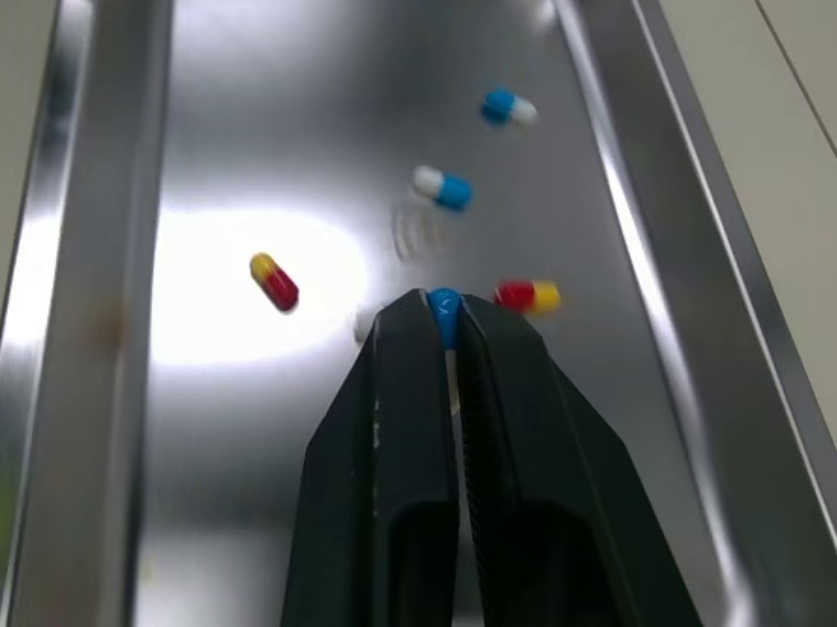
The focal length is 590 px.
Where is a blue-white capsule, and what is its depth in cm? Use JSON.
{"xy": [448, 190], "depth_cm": 19.6}
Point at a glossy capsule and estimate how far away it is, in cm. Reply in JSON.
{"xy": [269, 277], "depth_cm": 17.1}
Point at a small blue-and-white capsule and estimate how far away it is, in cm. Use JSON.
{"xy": [503, 107], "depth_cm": 21.7}
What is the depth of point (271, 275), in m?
0.172
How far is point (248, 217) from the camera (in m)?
0.184
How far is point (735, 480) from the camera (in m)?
0.174
